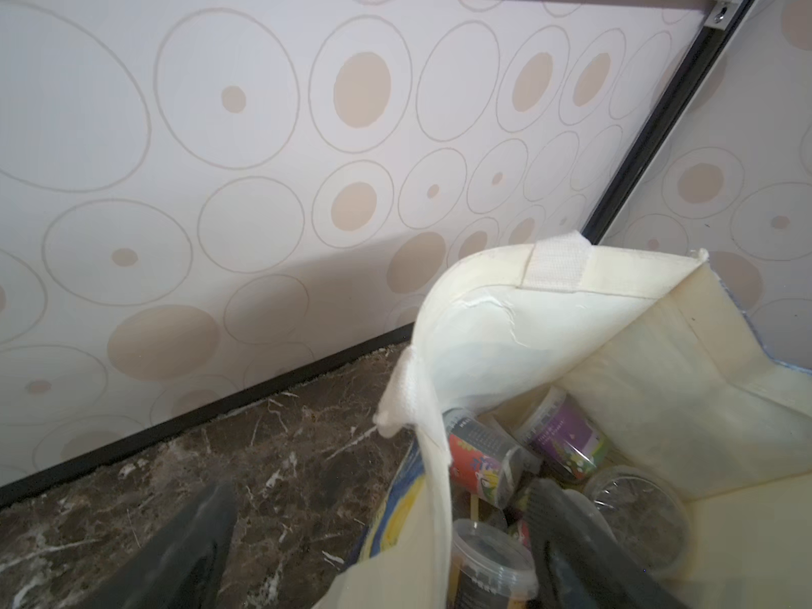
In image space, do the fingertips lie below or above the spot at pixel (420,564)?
above
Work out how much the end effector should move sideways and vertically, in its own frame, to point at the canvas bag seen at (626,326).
19.4 centimetres right, 4.8 centimetres down
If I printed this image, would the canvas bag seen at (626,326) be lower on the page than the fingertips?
no
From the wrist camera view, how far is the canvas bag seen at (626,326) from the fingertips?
~26.2 centimetres
